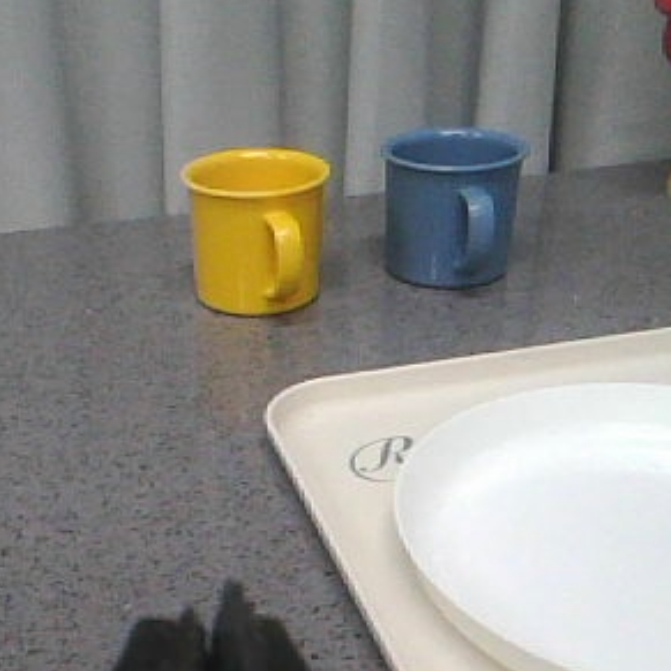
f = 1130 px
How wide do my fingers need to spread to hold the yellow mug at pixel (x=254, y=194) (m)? 0.067 m
